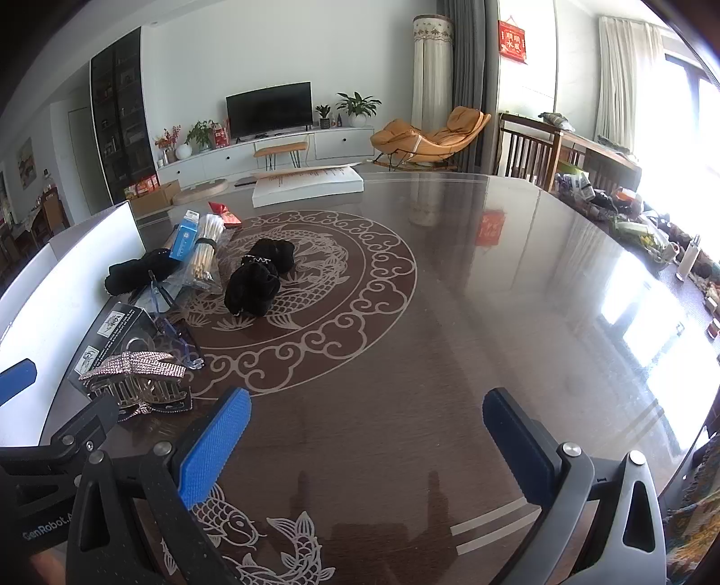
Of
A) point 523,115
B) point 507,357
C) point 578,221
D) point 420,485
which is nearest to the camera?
point 420,485

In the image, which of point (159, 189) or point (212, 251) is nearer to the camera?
point (212, 251)

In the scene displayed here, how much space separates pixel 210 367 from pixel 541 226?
51.3cm

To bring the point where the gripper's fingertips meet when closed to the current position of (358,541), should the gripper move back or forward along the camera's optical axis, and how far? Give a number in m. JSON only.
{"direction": "back", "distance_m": 0.018}

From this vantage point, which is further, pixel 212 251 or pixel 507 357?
pixel 212 251

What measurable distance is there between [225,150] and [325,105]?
1118mm

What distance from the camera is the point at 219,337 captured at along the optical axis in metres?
0.223

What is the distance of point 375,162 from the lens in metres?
2.293

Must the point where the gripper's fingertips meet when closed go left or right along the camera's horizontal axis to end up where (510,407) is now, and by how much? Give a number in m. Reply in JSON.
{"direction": "right", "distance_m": 0.052}

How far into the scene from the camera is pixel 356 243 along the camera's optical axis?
13.18 inches

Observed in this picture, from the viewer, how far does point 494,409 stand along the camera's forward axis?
96 millimetres

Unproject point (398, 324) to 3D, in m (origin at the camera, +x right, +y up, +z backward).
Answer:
(0.029, -0.013, -0.233)

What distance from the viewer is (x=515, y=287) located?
0.881ft

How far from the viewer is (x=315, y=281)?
0.914 feet

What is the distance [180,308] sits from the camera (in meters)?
0.237

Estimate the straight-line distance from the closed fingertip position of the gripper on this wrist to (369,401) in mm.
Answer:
56

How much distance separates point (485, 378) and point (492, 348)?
0.031 m

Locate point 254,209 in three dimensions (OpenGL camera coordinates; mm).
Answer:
(-195, 176, -443)

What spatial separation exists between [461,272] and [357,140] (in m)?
2.740

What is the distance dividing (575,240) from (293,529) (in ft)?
1.746

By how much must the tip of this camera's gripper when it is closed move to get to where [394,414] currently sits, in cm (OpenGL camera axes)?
(1.9, -3.2, -4.3)

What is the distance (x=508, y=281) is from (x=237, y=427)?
28.9cm

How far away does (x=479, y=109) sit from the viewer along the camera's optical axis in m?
1.837

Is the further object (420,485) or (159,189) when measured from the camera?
(159,189)

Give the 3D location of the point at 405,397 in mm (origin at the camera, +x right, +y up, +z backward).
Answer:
(28, -60, -181)

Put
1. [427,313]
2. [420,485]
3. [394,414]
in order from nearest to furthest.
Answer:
[420,485], [394,414], [427,313]

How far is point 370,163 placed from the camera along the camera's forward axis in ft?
7.600
